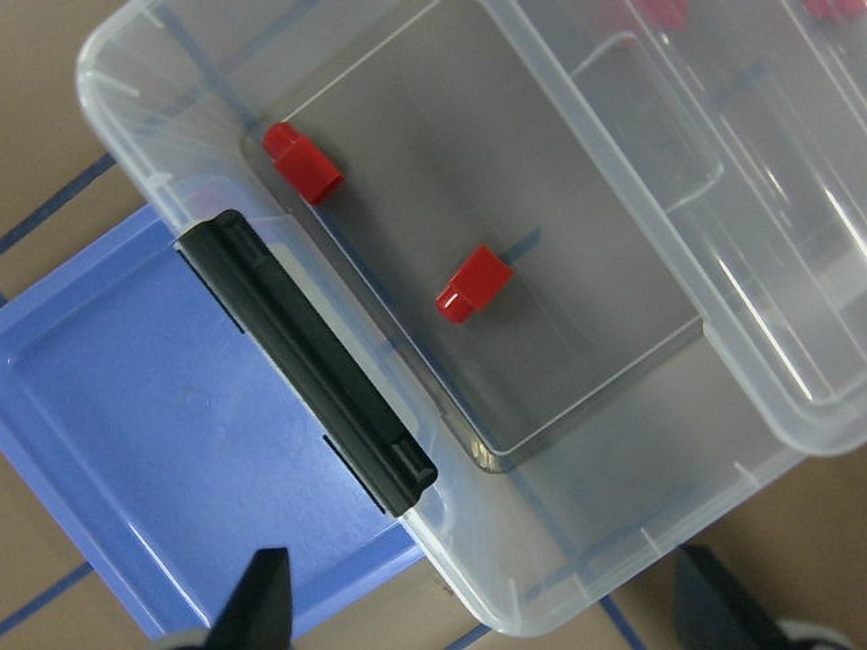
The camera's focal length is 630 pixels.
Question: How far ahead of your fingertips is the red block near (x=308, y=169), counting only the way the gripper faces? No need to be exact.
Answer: 29 centimetres

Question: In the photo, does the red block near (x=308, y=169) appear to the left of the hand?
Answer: yes

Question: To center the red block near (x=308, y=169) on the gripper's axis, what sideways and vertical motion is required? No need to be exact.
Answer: left by 10 centimetres, up by 14 centimetres

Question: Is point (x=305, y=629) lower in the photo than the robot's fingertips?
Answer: yes

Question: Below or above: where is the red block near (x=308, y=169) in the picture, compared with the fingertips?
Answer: above

